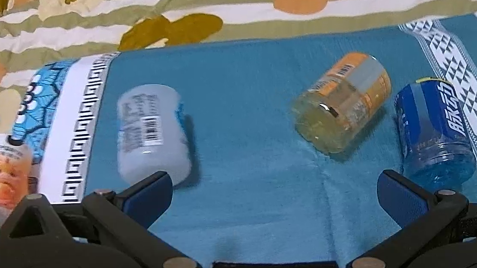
- Which way in the image should the white cup at (x=152, y=132) be dragged so it ends up nearer the orange-yellow cup at (x=343, y=102), left or right?
1) left 2) right
- 2) right
- Which way should the blue cup at (x=433, y=129) slide to get closer to the centre of the photo, right or left?
1) left 2) right
- 1) left
- Suppose a gust pushed the white cup at (x=152, y=132) leftward in the camera's view. Would that bring it nearer to the blue cup at (x=433, y=129) side to side?
1) no 2) yes
- 1) no
